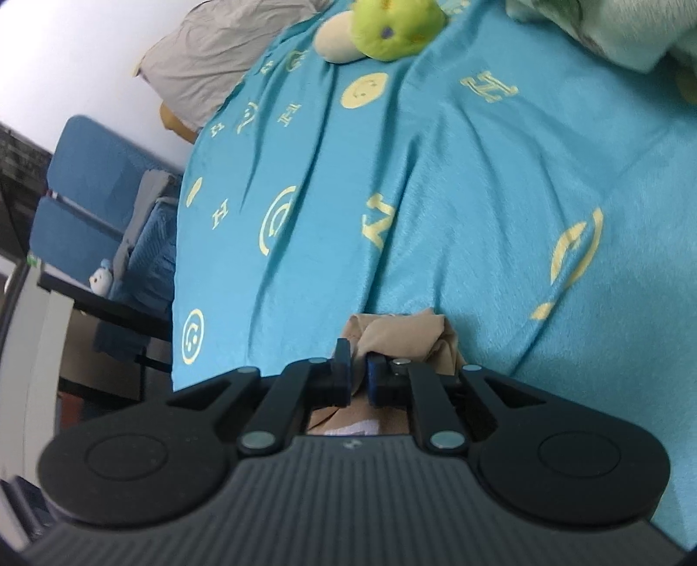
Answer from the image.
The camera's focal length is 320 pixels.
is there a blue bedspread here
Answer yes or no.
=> yes
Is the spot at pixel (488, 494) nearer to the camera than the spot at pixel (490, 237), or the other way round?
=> the spot at pixel (488, 494)
